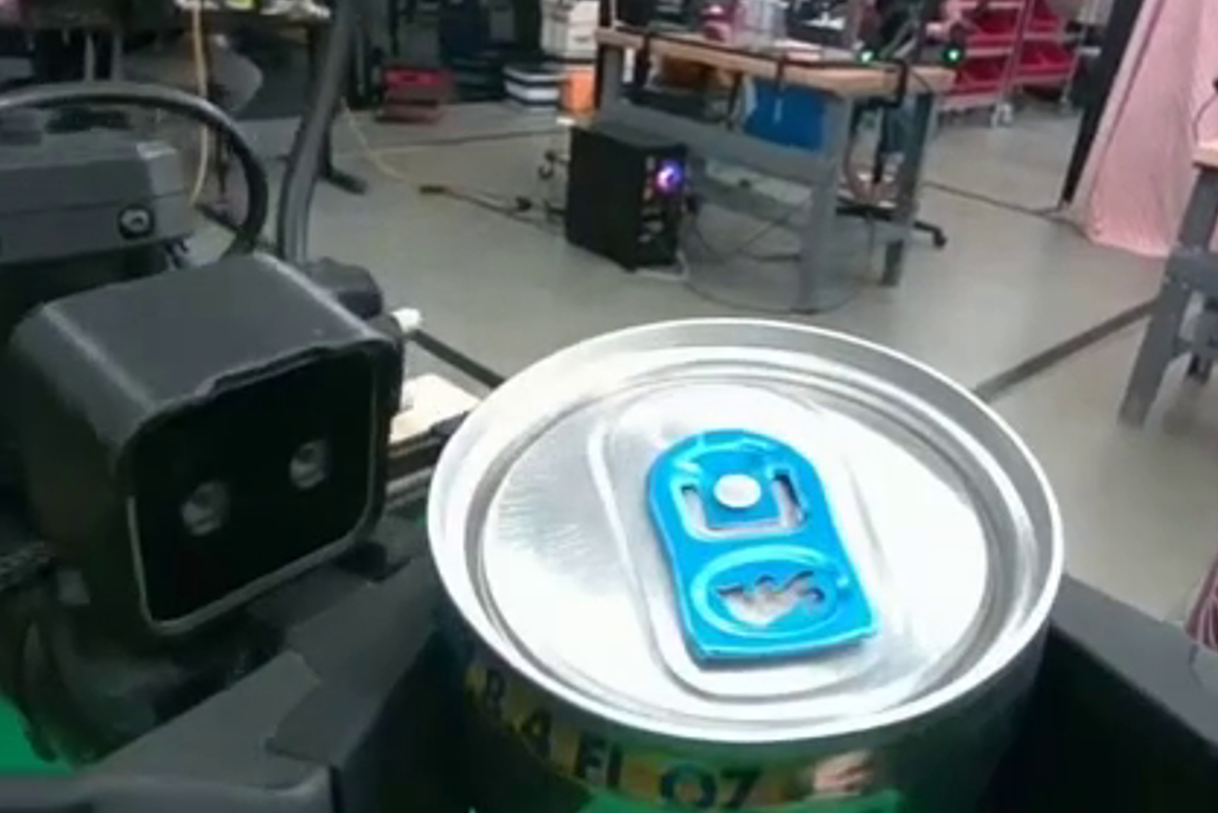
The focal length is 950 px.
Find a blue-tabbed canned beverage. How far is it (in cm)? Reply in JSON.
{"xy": [750, 555], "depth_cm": 7.6}
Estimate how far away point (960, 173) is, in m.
5.127
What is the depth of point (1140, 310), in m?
3.642
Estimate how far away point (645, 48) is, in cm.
378.6
